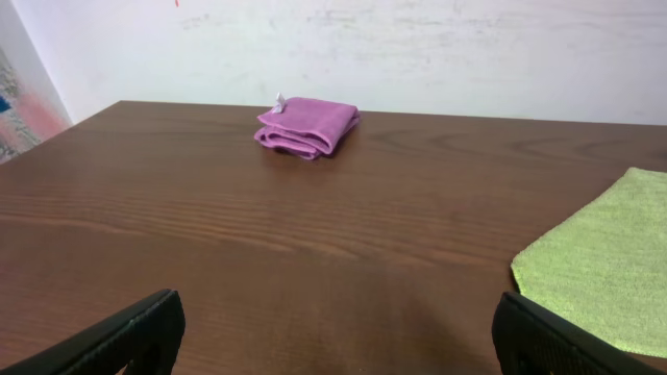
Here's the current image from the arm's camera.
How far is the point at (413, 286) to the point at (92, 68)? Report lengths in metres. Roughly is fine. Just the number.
0.79
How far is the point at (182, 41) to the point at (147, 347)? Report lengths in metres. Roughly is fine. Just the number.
0.68
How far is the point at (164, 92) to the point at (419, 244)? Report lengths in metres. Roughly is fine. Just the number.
0.63
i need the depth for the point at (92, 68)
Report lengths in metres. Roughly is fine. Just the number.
0.70
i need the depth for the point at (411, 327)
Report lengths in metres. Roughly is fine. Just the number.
0.26
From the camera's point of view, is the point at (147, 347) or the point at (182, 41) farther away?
point at (182, 41)
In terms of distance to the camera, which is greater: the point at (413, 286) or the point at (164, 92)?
point at (164, 92)
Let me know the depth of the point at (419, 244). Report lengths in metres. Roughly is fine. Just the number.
0.33
